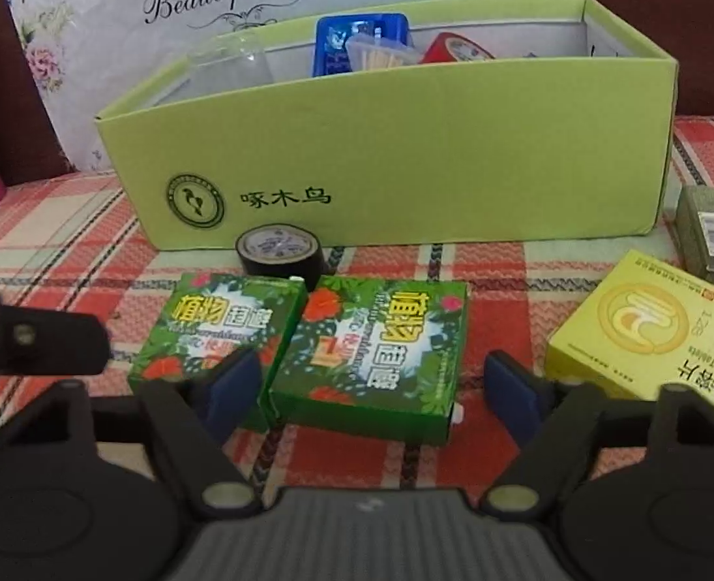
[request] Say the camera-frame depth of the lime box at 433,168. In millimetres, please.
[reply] Around 200 millimetres.
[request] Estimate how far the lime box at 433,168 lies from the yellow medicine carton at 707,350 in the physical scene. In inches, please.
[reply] Around 5 inches.
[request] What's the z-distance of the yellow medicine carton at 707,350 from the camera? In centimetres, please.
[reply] Around 13 centimetres.
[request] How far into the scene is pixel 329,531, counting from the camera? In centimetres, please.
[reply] Around 5 centimetres.
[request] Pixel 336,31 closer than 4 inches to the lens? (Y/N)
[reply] N.
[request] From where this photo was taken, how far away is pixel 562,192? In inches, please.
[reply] Around 8 inches.
